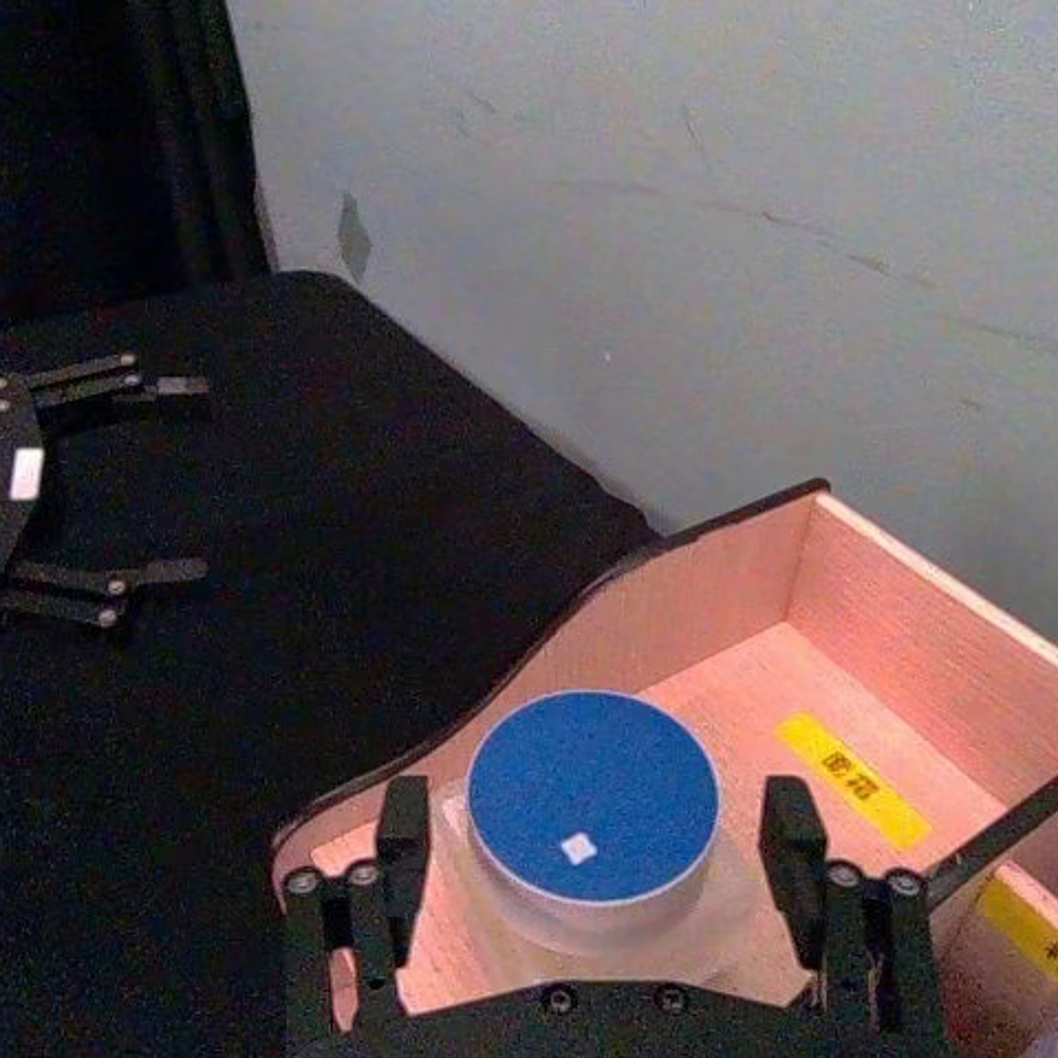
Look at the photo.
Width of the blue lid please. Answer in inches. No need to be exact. approximately 2 inches
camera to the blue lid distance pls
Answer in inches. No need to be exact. approximately 7 inches
